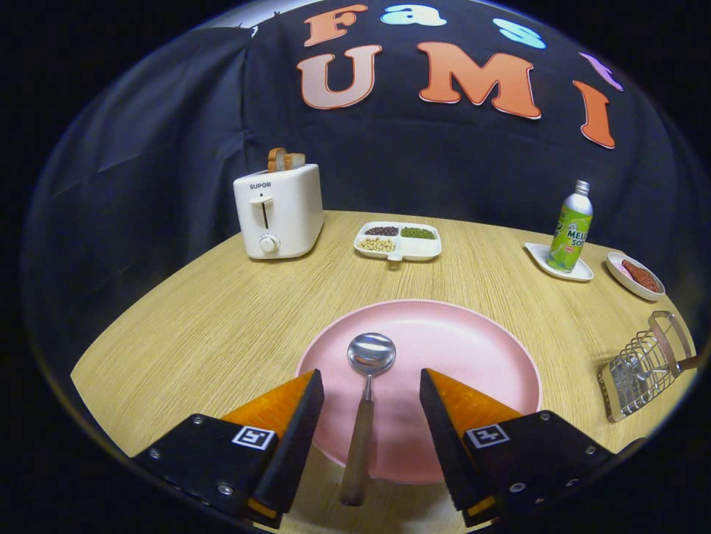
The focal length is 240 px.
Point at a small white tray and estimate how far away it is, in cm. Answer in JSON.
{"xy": [576, 275], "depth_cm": 33.9}
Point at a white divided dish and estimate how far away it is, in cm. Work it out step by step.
Pixel: (399, 242)
Opposite edges: (354, 239), (441, 243)
Apparent size = sqrt((441 - 354)**2 + (243 - 239)**2) = 87 px
Physical size ~ 16.2 cm
Distance from the camera = focal length * physical size / apparent size = 240 * 16.2 / 87 = 44.7 cm
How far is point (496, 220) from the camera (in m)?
0.635
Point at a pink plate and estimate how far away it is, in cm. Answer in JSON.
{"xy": [477, 348], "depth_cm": 21.4}
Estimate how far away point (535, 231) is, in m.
0.610
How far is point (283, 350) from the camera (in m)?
0.222
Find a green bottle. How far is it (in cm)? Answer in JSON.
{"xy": [570, 228], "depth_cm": 30.4}
